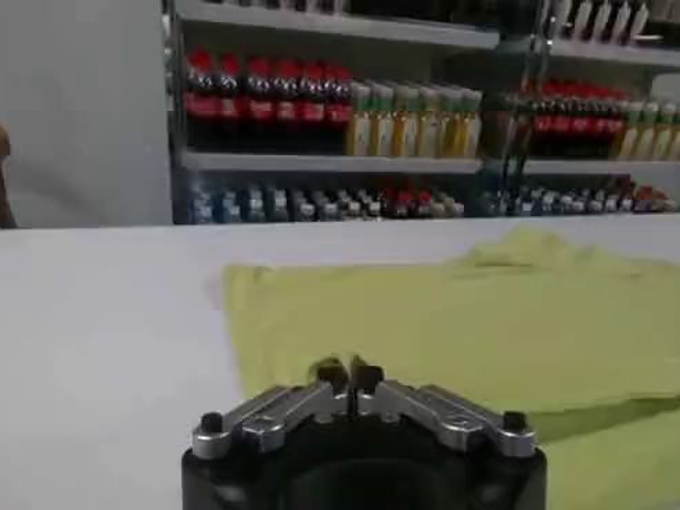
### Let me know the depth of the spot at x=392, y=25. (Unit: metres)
1.21m

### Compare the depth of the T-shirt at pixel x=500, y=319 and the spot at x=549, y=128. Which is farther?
The spot at x=549, y=128

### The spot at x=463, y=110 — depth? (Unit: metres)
1.39m

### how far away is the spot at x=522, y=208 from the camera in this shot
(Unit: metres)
1.59m

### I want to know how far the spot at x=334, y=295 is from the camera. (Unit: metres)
0.40m

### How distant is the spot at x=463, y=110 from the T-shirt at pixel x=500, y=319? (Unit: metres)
1.14m

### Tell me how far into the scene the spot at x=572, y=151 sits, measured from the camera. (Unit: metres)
1.59m

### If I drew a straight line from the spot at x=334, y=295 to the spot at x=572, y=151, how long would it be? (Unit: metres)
1.49m

